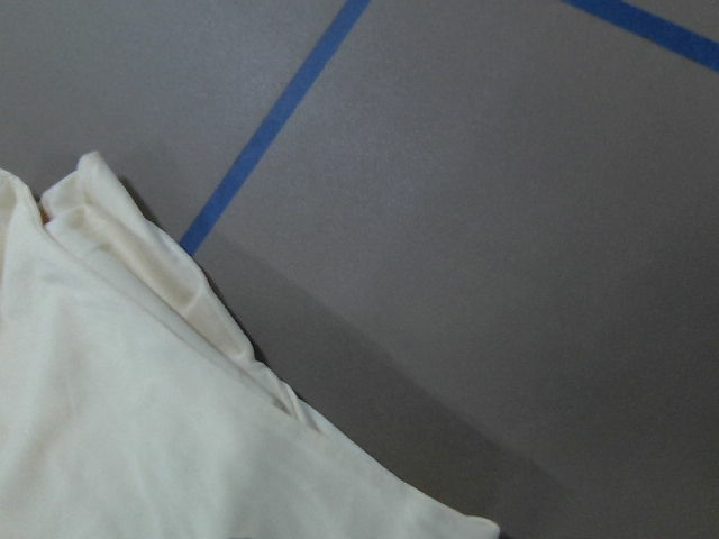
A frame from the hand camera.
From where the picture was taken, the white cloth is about 9.1 inches away.
